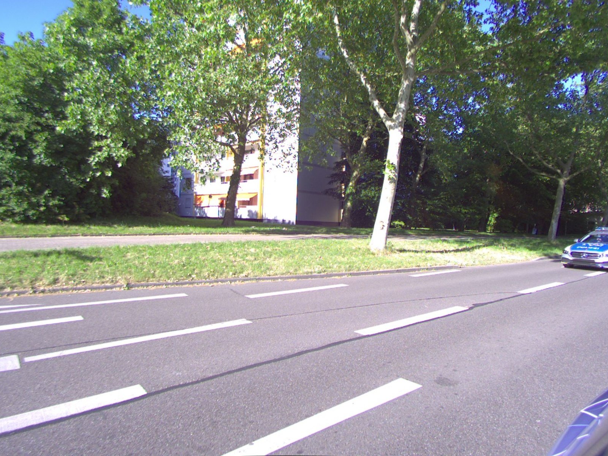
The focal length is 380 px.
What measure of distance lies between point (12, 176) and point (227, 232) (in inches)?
345

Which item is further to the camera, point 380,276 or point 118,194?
point 118,194

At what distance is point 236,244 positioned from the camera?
12.8 metres

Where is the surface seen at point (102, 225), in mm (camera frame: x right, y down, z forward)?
(-8753, -115, 16023)

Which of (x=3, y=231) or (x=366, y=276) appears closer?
(x=366, y=276)

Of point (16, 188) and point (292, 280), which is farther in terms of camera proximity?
point (16, 188)

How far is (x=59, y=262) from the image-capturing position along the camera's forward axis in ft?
28.4

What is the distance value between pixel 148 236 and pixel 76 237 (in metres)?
2.52

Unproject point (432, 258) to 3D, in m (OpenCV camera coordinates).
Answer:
(4.76, 1.08, 14.19)

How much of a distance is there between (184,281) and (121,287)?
1.35 metres

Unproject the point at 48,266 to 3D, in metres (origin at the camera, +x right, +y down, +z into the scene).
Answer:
(-5.76, 0.84, 8.30)

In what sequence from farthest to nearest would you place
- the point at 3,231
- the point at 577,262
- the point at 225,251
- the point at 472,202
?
1. the point at 472,202
2. the point at 577,262
3. the point at 3,231
4. the point at 225,251

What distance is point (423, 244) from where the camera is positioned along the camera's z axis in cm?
1872

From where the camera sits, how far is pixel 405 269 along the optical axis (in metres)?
12.4

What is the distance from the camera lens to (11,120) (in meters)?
14.8

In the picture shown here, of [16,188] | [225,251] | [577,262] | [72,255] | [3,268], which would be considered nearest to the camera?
[3,268]

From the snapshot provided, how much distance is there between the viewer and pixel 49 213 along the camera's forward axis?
49.5ft

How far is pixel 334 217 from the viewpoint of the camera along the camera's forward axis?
41635 mm

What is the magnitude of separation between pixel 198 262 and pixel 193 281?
1.33 meters

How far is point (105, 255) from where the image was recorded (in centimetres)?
969

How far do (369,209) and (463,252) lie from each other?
1427 centimetres

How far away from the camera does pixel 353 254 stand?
13395 mm

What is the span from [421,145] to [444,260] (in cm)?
2169
